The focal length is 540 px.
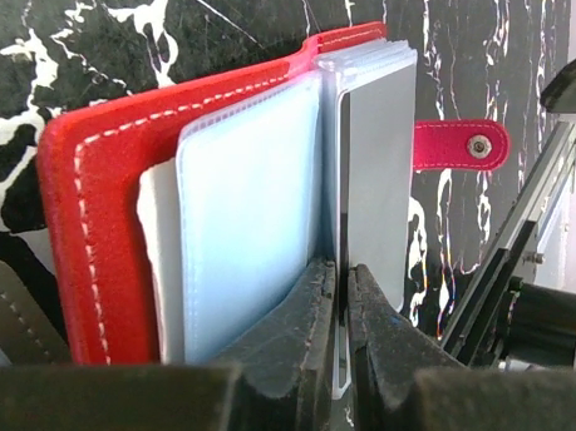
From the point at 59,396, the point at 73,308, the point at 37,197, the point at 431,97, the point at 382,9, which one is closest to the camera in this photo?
the point at 59,396

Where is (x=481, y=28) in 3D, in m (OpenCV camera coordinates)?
(0.108, -0.105, 0.292)

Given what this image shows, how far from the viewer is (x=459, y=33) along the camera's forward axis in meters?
0.27

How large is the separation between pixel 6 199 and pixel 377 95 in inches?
3.26

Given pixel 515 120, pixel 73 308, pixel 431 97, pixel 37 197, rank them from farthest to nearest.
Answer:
1. pixel 515 120
2. pixel 431 97
3. pixel 37 197
4. pixel 73 308

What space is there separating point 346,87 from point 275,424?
0.09 m

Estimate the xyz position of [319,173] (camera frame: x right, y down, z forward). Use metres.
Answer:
(0.008, -0.010, 0.128)

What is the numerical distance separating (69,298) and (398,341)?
5.0 centimetres

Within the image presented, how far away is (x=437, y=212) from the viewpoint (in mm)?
278

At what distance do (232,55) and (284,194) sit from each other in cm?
4.7

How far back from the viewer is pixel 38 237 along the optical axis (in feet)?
0.35

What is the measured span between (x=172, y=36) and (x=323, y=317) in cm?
7.2

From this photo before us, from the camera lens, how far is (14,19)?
9.8cm

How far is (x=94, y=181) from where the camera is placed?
0.08m

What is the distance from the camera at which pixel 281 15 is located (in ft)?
0.51

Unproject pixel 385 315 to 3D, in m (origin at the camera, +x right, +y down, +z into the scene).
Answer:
(0.019, 0.019, 0.101)

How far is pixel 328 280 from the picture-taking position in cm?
12.7

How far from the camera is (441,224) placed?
28.6 cm

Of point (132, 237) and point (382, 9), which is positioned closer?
point (132, 237)

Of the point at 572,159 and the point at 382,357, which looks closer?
the point at 382,357

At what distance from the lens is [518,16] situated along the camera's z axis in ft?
1.16

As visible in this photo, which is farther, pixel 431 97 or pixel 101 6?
pixel 431 97
